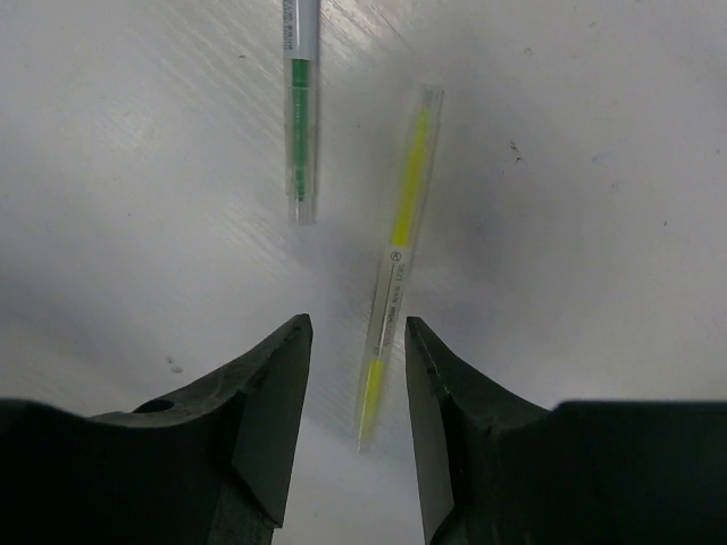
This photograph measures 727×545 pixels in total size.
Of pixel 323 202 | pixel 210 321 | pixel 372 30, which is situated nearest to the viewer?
pixel 372 30

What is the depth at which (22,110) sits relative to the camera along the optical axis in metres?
0.151

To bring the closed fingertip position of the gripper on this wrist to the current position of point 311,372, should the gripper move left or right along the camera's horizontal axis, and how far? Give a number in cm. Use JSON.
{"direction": "left", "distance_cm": 2.0}

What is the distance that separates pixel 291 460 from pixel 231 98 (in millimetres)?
116

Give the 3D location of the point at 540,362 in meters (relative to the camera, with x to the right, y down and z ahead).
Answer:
(0.069, 0.039, 0.183)

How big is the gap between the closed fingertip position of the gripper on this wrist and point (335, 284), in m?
0.028

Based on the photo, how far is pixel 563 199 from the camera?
0.157 m

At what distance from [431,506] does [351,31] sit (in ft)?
0.437

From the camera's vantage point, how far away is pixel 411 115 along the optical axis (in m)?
0.148

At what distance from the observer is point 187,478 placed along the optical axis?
56mm

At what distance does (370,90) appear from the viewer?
145 mm

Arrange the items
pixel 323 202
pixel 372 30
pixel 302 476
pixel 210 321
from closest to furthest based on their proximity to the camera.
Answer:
pixel 372 30 → pixel 323 202 → pixel 210 321 → pixel 302 476

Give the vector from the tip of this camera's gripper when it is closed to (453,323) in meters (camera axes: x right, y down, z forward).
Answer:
(0.038, 0.002, 0.028)

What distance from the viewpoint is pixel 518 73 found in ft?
0.465

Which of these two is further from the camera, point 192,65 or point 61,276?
point 61,276

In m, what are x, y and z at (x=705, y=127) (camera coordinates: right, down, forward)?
(0.110, -0.047, 0.146)

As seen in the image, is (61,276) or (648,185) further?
(61,276)

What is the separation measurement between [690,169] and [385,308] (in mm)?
118

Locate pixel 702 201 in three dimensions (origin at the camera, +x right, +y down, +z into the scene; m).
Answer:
(0.116, -0.024, 0.156)

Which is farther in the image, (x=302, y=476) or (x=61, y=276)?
(x=302, y=476)

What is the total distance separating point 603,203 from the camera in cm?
15.7

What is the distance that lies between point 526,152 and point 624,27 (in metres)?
0.046

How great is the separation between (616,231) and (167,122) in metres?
0.163

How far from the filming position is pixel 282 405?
0.109m

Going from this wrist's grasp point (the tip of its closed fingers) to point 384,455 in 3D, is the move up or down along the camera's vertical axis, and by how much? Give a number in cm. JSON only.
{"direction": "down", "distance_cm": 6.7}

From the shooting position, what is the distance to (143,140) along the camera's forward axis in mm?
154

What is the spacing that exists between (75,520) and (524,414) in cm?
5.9
